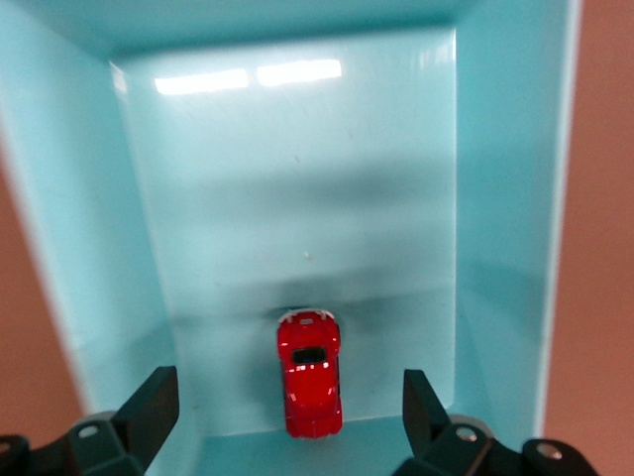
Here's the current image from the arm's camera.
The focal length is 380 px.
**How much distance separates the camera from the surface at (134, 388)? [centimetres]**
23.6 cm

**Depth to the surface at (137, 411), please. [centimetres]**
11.7 cm

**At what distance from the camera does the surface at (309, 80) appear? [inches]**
9.7 in

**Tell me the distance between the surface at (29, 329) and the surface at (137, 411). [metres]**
0.230 m

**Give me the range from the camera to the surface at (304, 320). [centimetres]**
26.9 cm

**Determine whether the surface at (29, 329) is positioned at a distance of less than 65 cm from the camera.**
yes

